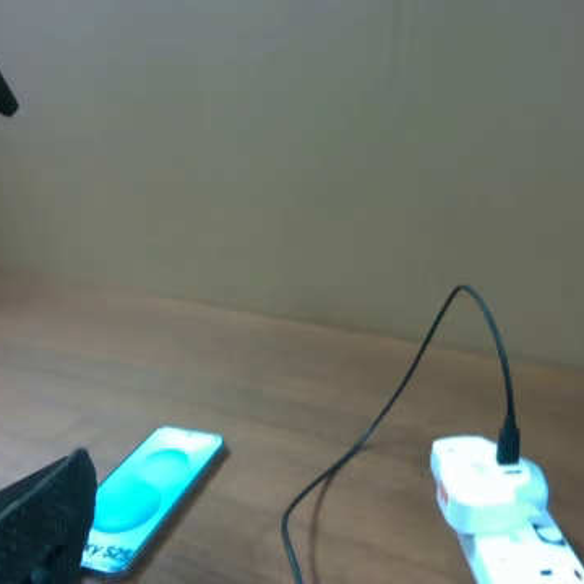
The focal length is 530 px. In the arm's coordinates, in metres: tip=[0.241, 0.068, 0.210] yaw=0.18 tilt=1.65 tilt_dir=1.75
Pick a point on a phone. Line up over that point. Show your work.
Phone: pixel (143, 492)
Spot straight below the gripper: below the image
Gap right in the image ≈ -0.149 m
Gap up in the image ≈ 0.241 m
Image right, in the arm's axes = (cos(yaw), sin(yaw)) = (cos(0.18), sin(0.18)) = (0.984, 0.179)
Image up, in the arm's axes = (-sin(yaw), cos(yaw)) = (-0.179, 0.984)
Move = gap right × image right + gap up × image up = -0.149 × (0.984, 0.179) + 0.241 × (-0.179, 0.984) = (-0.190, 0.210) m
Goal = tip + move = (0.241, 0.068) + (-0.190, 0.210) = (0.051, 0.278) m
Distance to move = √((-0.190)² + 0.210²) = 0.283 m
Already lined up (within 0.02 m)? 0.283 ≥ 0.02, so no
